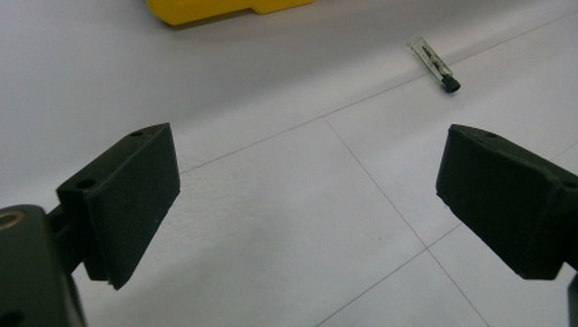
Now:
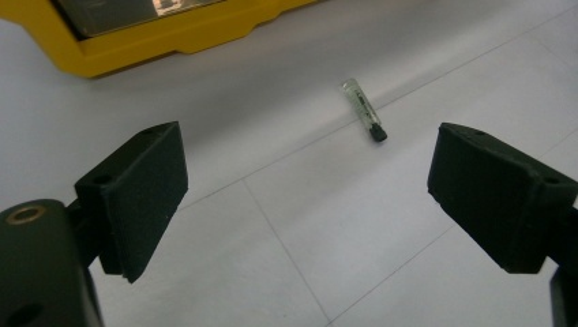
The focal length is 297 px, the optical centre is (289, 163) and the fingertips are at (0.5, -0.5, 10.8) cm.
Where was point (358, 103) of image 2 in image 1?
[427, 57]
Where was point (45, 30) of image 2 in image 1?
out of view
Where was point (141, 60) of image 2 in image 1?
[221, 13]
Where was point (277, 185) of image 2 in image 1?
[357, 124]
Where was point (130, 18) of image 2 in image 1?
out of view
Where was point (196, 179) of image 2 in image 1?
[277, 115]
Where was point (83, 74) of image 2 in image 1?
[170, 20]
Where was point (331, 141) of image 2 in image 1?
[405, 89]
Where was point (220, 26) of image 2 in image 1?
out of view
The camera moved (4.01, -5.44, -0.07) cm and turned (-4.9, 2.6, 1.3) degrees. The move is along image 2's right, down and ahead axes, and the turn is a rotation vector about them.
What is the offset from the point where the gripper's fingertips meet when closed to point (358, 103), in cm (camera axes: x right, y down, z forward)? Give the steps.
Same point in image 1: (427, 57)
Lens distortion: small
Corrected for the turn = (427, 57) rotated by (4.9, -2.6, -1.3) degrees = (413, 27)
Disparity in y = 27 - 103 = -76 px
Pixels from centre = 27 - 163 = -136 px
Depth = (focal length · move down - pixels from centre · move ahead) / disparity = (297 · (-5.44) - (-136) · (-0.07)) / (-76) = (-1615.68 - 9.52) / (-76) = -1625.2 / (-76) = 21.4 cm
Right of the camera = (x - centre x) · depth / focal length = (358 - 289) · 21.4 / 297 = 5.0 cm
Down from the camera = (y - centre y) · depth / focal length = (103 - 163) · 21.4 / 297 = -4.3 cm
From the fingertips = (right, down, depth) - fingertips = (5.0, -4.3, 21.4) - (0.5, -0.5, 10.8) = (4.5, -3.8, 10.6) cm
If I closed now, would that point be between the fingertips? no
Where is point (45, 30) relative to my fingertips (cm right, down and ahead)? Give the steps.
Same point in image 1: out of view, so can't triangulate
Depth ≈ 15.7 cm
Right of the camera = (x - centre x) · depth / focal length = (45 - 289) · 15.7 / 297 = -12.9 cm
Down from the camera = (y - centre y) · depth / focal length = (30 - 163) · 15.7 / 297 = -7.0 cm
From the fingertips = (right, down, depth) - fingertips = (-12.9, -7.0, 15.7) - (0.5, -0.5, 10.8) = (-13.4, -6.5, 4.9) cm
If I closed now, would that point be between the fingertips? no
